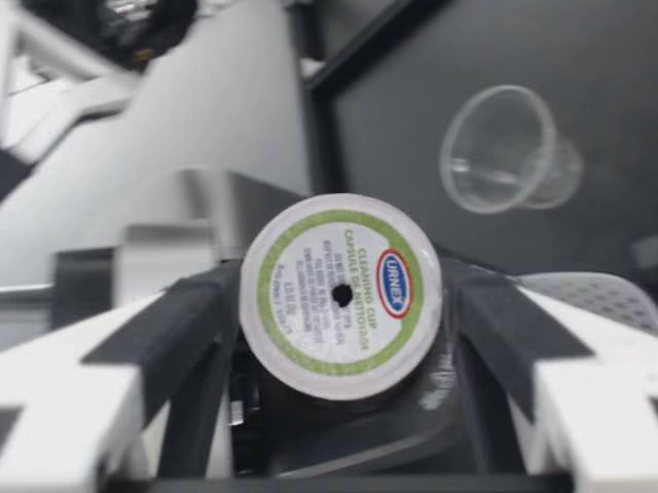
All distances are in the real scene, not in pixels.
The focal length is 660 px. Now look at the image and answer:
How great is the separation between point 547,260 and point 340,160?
282 millimetres

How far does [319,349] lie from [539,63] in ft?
1.513

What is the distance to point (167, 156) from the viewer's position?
64.4cm

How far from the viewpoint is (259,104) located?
740mm

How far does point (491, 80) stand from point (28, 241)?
410mm

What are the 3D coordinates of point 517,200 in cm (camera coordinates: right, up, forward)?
(11.4, 2.9, 44.8)

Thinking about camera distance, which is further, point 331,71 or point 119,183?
point 331,71

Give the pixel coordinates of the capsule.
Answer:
(340,296)

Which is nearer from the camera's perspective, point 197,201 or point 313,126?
point 197,201

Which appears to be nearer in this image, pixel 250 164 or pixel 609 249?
pixel 609 249

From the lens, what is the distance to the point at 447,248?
57.3cm

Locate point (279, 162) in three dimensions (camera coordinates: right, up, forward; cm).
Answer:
(-7.8, 8.9, 72.5)

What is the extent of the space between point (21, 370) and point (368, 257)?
0.238ft

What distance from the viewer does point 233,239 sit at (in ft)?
1.038

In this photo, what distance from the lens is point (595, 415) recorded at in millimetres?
60

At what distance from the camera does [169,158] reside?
2.117ft

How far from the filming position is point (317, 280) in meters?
0.129

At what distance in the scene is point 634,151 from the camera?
0.455 m
